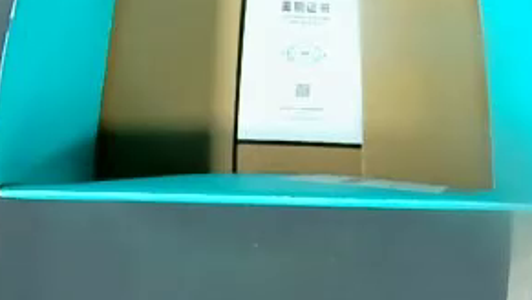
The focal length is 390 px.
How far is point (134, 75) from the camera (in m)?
0.344
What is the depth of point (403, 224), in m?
0.350
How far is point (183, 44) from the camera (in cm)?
34.6
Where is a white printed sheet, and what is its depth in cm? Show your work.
Position in the image: (298, 63)
Opposite edges: (240, 61), (360, 65)
Size in the image = sqrt((360 - 240)**2 + (65 - 61)**2) = 120 px
Physical size ~ 11.5 cm
Depth = focal length * physical size / size in the image = 390 * 11.5 / 120 = 37.4 cm
